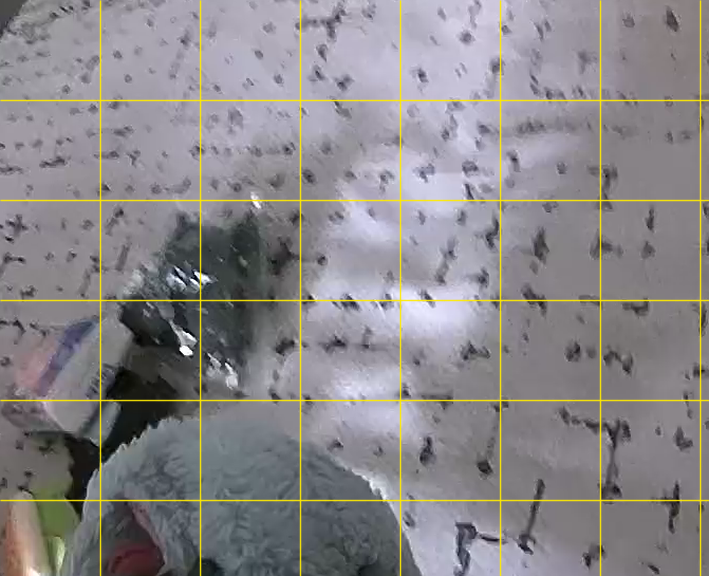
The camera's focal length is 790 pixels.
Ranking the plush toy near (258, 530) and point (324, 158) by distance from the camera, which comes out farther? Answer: point (324, 158)
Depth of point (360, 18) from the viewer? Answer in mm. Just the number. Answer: 413
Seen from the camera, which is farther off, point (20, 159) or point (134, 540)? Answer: point (20, 159)
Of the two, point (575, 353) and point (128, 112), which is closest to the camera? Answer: point (575, 353)
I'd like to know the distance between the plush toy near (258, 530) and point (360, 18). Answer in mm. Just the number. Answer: 338
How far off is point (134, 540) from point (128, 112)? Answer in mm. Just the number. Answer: 357
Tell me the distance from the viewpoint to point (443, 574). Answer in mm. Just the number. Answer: 233
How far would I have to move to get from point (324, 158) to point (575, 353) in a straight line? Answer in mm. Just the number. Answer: 167
